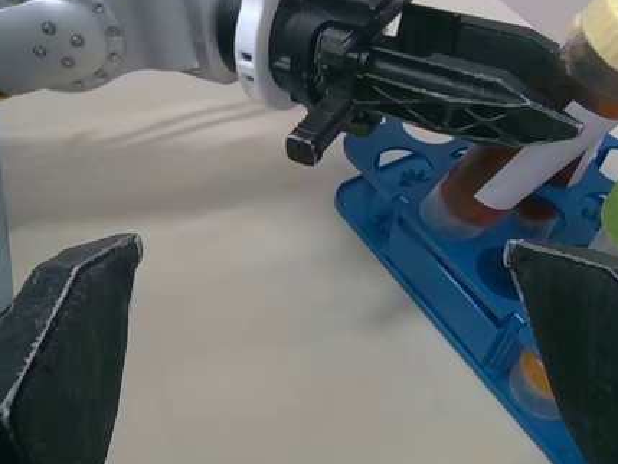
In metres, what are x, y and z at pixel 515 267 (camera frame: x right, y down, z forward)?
(0.036, 0.006, 0.101)

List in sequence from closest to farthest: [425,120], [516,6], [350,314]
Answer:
[425,120]
[350,314]
[516,6]

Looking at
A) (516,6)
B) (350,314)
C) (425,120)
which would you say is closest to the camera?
(425,120)

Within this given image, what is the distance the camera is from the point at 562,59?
0.615 ft

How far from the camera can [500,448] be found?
23.3 cm

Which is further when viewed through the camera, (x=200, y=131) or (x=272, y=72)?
(x=200, y=131)

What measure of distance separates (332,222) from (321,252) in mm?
20

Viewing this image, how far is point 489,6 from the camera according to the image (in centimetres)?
44.8

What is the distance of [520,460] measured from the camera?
231 mm

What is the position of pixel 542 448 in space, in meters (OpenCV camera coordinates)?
(0.093, 0.086, 0.234)

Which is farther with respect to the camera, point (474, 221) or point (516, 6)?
point (516, 6)

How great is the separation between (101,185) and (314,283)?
5.10 inches

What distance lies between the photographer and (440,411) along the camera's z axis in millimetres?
241

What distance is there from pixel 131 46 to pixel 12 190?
0.388 ft

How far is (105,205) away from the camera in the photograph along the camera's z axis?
0.294m

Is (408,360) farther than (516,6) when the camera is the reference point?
No

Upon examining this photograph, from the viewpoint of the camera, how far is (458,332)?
25.7 centimetres

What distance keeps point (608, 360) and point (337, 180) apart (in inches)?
9.63

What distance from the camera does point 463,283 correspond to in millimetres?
245

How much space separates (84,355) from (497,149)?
0.176 m

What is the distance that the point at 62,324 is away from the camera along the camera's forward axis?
0.218 ft

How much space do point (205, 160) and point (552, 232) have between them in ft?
0.601

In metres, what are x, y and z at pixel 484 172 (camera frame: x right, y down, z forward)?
(0.067, -0.023, 0.218)
